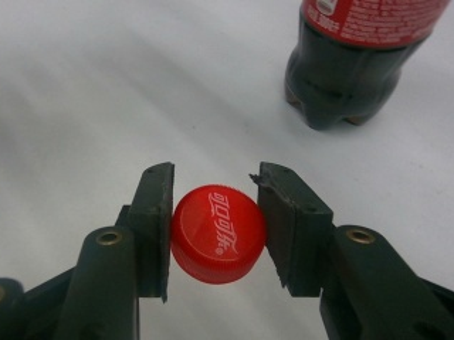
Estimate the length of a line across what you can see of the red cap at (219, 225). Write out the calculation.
Actual span ~ 2.8 cm
Edge pixels: (219, 184), (219, 284)
Span in the image = 284 - 184 = 100 px
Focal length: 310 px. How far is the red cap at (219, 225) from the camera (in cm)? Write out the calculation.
Depth = focal length * actual span / span in the image = 310 * 2.8 / 100 = 8.7 cm
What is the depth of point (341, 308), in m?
0.066
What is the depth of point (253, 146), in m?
0.196
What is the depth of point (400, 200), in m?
0.168
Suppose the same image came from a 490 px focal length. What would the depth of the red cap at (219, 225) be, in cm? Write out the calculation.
Depth = focal length * actual span / span in the image = 490 * 2.8 / 100 = 13.7 cm
